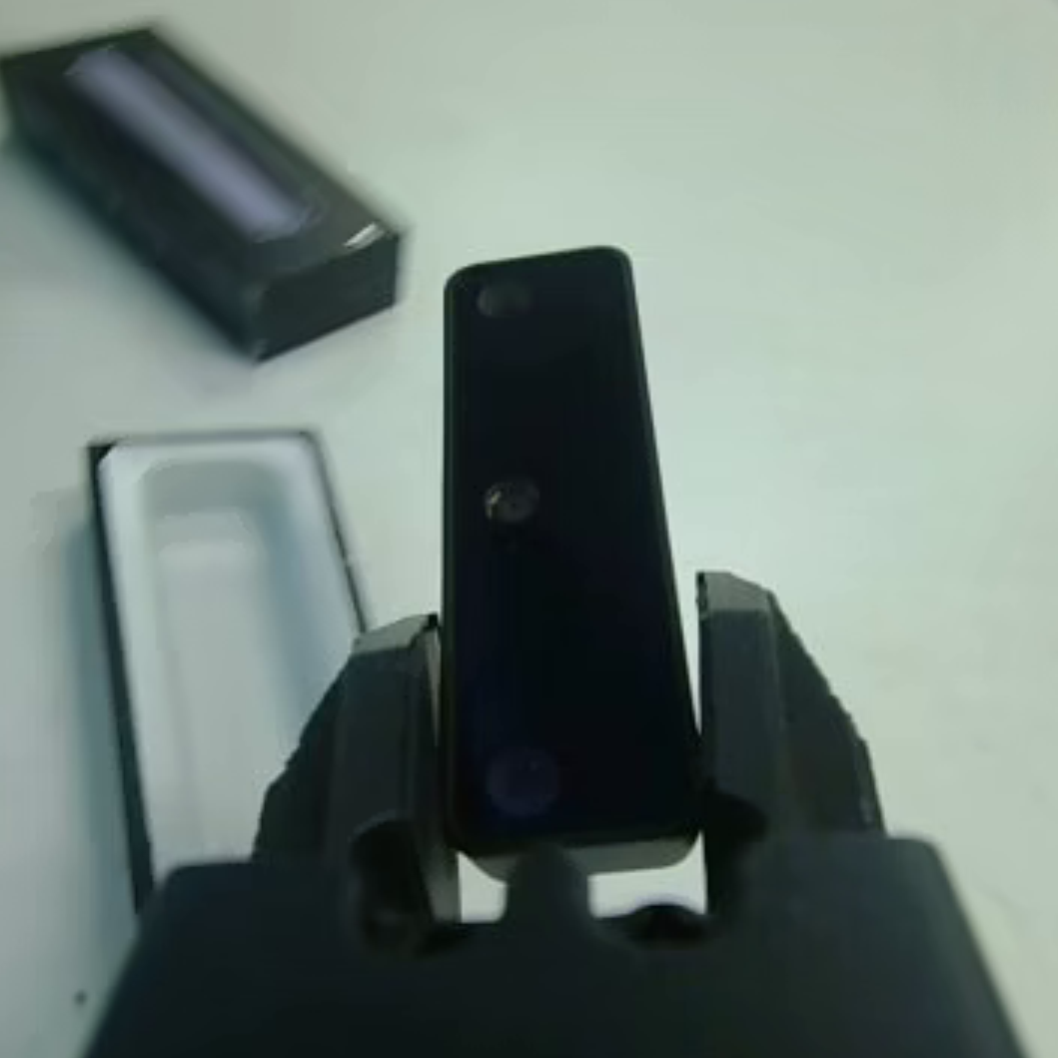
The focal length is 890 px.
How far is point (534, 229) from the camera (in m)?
0.30
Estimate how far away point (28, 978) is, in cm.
15.4
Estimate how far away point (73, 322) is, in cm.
22.9
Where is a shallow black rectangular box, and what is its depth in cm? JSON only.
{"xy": [271, 244], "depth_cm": 22.7}
